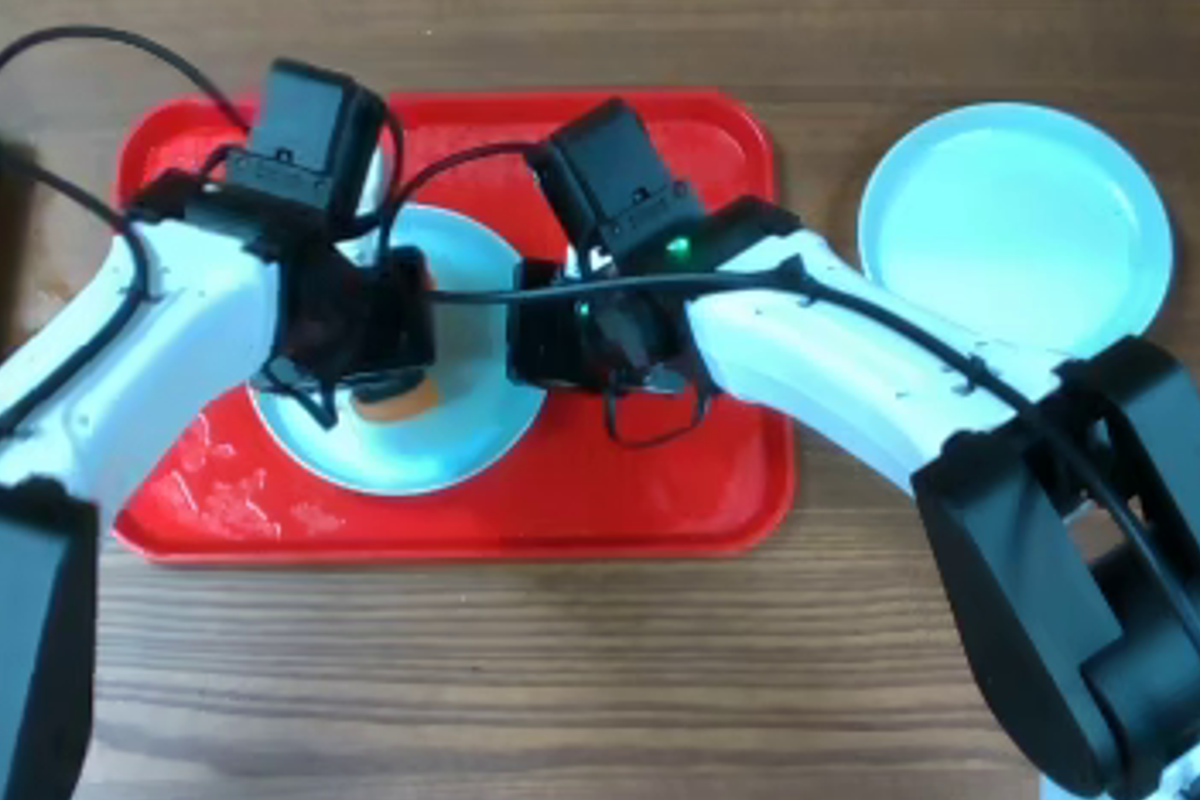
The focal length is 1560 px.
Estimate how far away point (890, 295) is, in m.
0.59
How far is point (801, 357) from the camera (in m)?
0.59
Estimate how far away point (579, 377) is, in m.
0.84
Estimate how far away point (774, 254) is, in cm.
64.7
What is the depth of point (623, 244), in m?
0.73
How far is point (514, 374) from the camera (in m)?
0.84
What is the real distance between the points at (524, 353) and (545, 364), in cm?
1.3
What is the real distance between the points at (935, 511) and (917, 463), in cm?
4.4
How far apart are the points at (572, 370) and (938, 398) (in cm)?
33.2
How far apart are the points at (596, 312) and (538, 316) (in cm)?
5.3
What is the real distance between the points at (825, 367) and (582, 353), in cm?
25.6
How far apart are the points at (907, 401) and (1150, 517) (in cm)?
9.6
